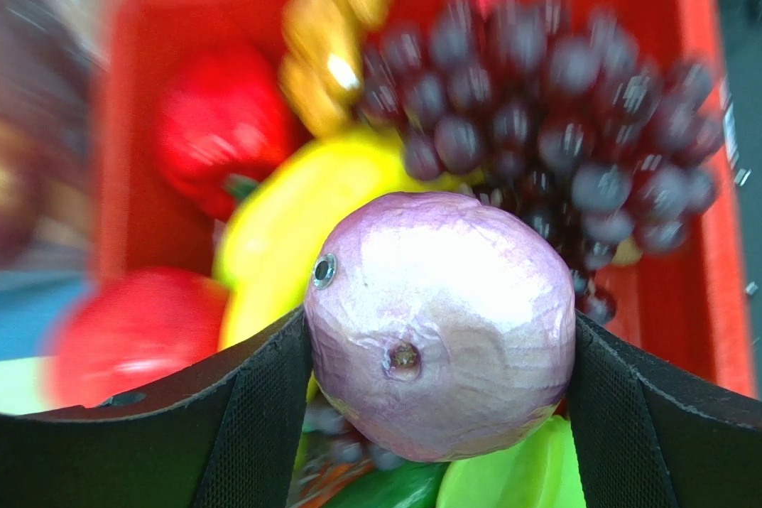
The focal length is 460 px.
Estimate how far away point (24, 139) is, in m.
0.201
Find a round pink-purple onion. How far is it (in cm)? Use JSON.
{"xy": [439, 320], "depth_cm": 11.8}
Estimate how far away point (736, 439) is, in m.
0.061
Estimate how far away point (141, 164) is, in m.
0.237
